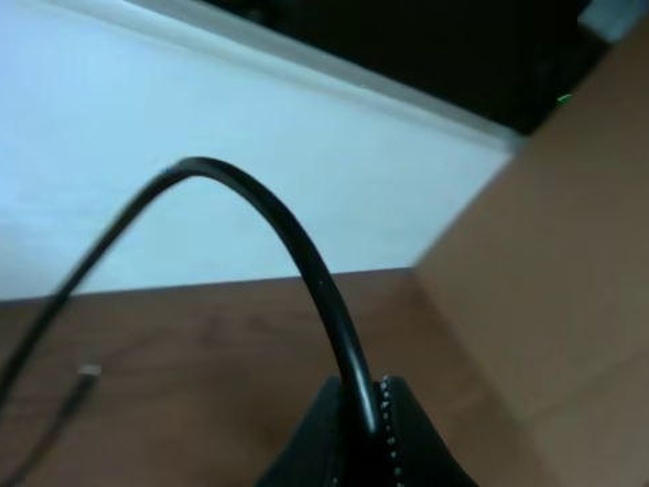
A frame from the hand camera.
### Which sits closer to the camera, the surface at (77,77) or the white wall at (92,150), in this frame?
The surface at (77,77).

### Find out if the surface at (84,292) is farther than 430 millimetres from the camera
Yes.

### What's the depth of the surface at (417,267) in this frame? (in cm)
Approx. 101.9 centimetres.

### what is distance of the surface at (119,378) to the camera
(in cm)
Approx. 53.0 centimetres.

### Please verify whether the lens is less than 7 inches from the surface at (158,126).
No.

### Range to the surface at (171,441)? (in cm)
Approx. 51.1 centimetres.

